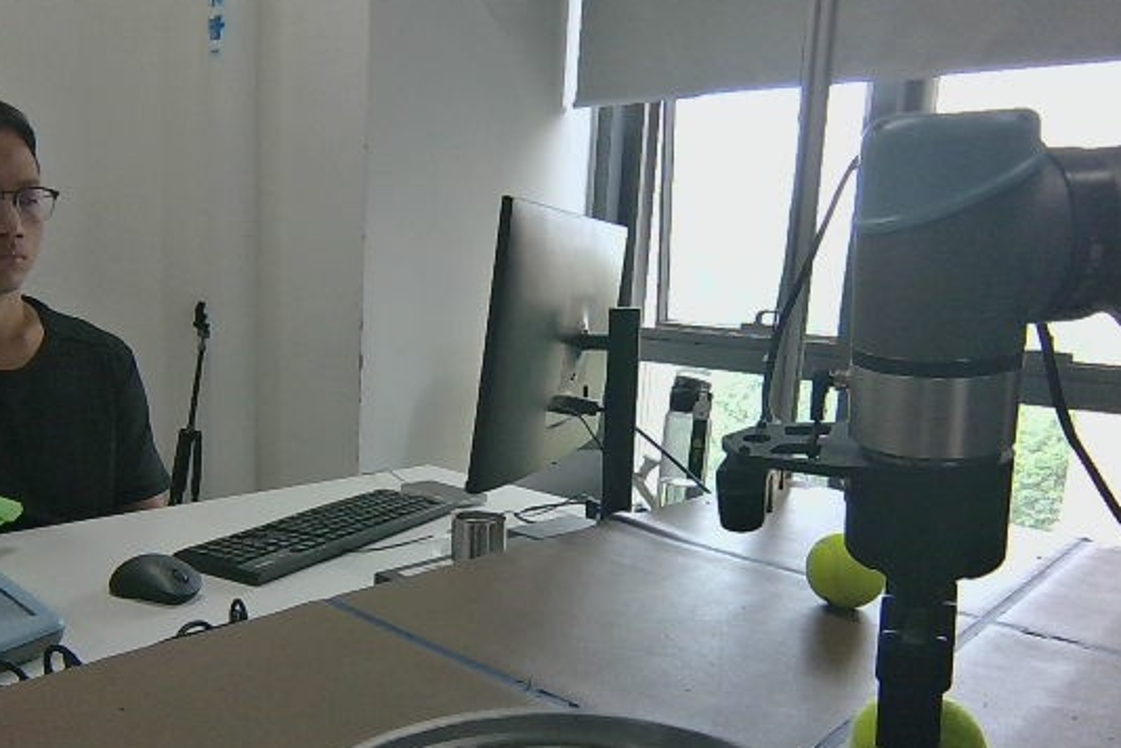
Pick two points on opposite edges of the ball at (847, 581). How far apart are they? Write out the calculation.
True size ≈ 6.5 cm
Edge pixels: (812, 546), (868, 602)
Size in the image = √((868 - 812)² + (602 - 546)²) = 79 px
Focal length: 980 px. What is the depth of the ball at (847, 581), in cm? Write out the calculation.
Depth = focal length × true size / size in the image = 980 × 6.5 / 79 = 80.6 cm
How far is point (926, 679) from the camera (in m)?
0.441
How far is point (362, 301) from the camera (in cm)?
237.3
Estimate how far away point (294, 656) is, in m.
0.689
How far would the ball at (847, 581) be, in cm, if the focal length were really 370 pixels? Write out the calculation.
Depth = focal length × true size / size in the image = 370 × 6.5 / 79 = 30.4 cm
